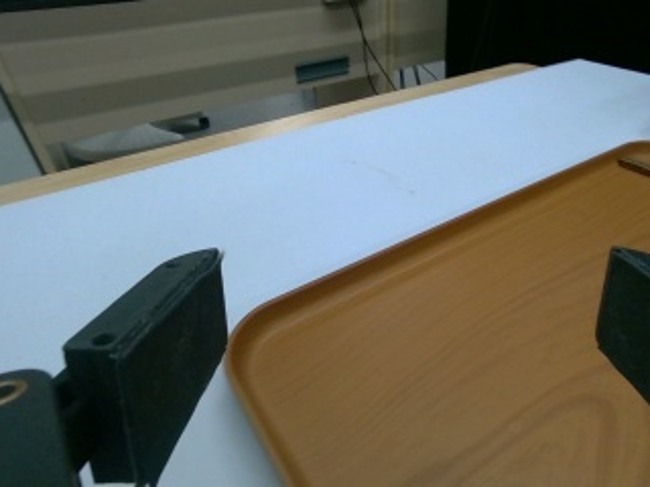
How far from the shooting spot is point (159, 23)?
122.0 centimetres

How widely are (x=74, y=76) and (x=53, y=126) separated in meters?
0.150

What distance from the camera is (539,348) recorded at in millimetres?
193

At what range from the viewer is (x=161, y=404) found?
0.073 meters

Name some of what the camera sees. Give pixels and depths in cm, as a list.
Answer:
- wooden tray [500, 335]: 20.1 cm

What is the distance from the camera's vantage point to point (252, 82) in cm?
142.4

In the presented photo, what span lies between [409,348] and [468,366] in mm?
27

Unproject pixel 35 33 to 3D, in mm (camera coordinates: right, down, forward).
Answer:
(-696, -509, 1118)

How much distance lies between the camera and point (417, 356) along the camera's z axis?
0.197m

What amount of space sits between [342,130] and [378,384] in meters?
0.299

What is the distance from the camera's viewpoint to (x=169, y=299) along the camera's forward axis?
0.255 ft

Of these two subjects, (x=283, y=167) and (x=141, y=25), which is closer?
(x=283, y=167)

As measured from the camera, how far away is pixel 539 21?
4.032 feet

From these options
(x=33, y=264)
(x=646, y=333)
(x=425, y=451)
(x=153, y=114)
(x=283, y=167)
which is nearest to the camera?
(x=646, y=333)

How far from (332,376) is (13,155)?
1311 millimetres

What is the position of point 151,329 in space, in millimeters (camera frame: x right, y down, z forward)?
(-27, 13, 70)

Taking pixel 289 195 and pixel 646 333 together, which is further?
pixel 289 195

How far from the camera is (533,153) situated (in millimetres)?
364
